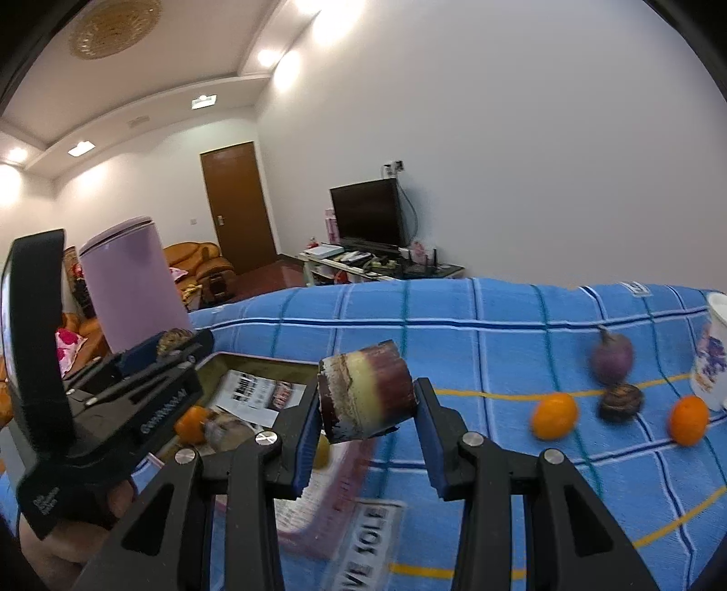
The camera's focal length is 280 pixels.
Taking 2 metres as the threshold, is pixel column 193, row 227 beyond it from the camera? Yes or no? yes
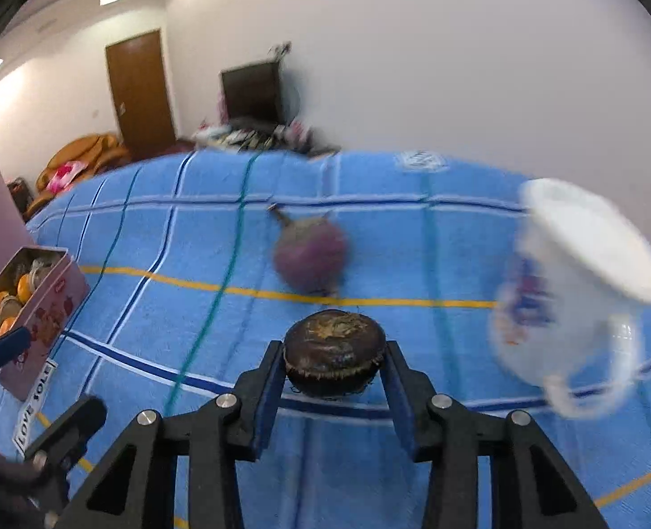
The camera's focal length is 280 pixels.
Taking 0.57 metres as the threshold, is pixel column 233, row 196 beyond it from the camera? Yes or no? no
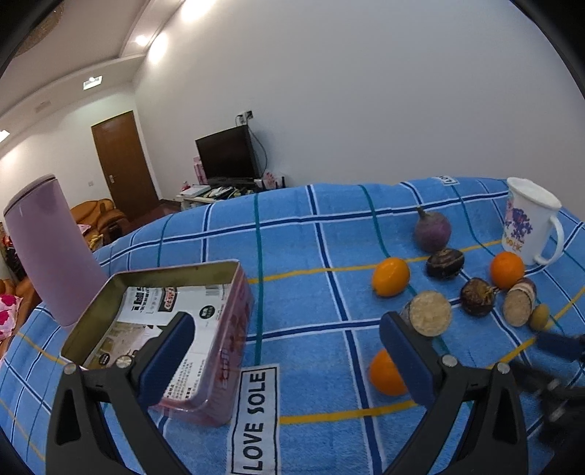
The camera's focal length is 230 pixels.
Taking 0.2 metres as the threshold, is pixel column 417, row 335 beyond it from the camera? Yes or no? no
